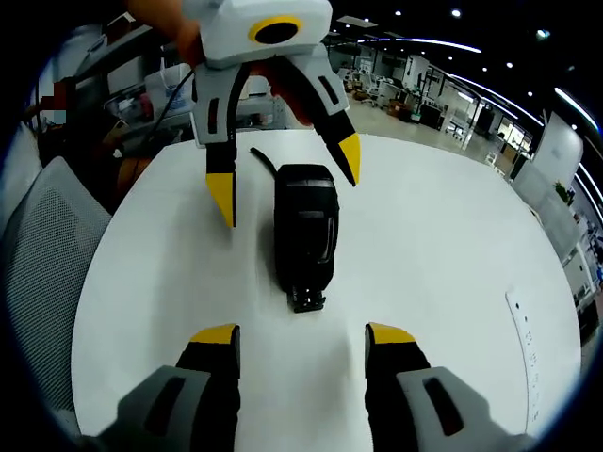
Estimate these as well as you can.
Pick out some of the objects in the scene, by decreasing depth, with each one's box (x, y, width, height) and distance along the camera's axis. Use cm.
1. white office chair: [360, 73, 19, 34]; 385.8 cm
2. black electronic device: [252, 148, 87, 165]; 12.3 cm

